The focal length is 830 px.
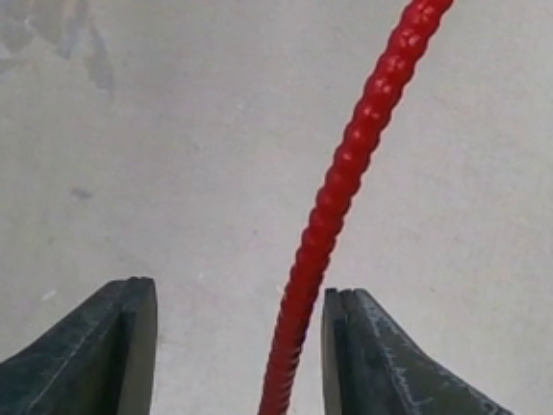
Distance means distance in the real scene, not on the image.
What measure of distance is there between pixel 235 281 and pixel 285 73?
4.04 inches

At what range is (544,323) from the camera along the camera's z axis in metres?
0.377

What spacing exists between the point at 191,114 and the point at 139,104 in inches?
1.07

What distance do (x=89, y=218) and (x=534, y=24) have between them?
234mm

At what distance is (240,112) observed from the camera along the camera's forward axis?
0.401 meters

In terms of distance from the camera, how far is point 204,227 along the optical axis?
0.405 m

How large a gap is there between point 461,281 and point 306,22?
0.142 meters

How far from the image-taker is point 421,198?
0.386m

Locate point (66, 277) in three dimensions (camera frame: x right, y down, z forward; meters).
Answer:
(-0.105, 0.035, 0.418)

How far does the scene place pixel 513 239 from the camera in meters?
0.379

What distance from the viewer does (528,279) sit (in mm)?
378

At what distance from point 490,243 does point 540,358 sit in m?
0.056

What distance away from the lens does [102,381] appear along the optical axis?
0.105m

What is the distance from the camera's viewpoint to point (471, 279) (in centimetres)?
38.3

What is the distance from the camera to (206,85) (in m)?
0.404

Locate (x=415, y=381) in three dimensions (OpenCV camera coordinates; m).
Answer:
(0.016, 0.020, 0.098)

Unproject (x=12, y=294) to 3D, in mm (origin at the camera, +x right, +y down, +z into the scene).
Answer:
(-134, 44, 423)
